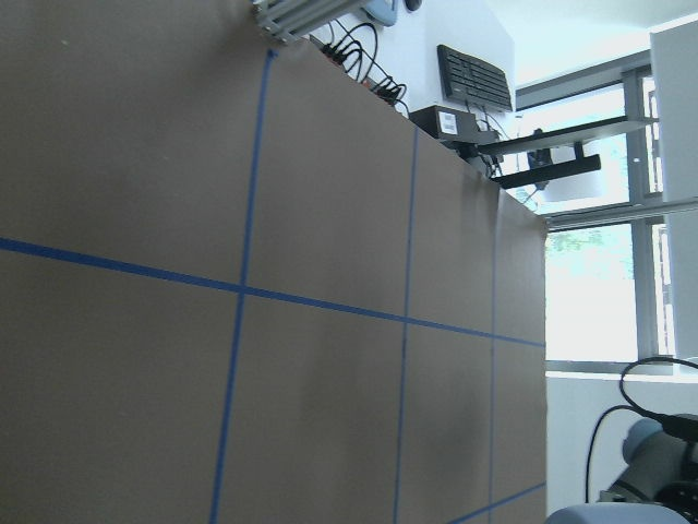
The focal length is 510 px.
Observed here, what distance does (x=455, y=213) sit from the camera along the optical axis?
115.4cm

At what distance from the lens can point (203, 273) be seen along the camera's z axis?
0.61m

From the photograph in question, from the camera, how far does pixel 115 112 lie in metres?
0.54

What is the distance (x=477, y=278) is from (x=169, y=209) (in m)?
0.82

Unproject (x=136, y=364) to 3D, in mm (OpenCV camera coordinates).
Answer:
(-227, 107, 541)

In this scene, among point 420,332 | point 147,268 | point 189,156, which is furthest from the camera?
point 420,332

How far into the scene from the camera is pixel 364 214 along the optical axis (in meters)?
0.88

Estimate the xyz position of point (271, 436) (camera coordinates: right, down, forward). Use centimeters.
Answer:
(-10.4, 23.0, 67.8)

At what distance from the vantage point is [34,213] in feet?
1.55

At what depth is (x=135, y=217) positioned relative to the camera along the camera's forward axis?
1.814ft

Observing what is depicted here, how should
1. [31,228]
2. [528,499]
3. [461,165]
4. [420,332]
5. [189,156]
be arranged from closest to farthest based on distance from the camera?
[31,228]
[189,156]
[420,332]
[461,165]
[528,499]

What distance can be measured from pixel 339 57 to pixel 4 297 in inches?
28.41

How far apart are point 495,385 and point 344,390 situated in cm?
59.0

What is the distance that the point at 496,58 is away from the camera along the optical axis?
5.582 feet

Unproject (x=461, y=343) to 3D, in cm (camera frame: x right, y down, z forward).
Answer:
(25.2, 17.7, 113.0)

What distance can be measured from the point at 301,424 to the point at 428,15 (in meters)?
1.11

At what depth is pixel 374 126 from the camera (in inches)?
36.46

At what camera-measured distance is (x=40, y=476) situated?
46.1 centimetres

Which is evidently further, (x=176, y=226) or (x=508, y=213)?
(x=508, y=213)

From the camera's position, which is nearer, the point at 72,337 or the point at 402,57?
the point at 72,337

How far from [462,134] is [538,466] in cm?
94.3

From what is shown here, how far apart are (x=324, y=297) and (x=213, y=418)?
253 millimetres
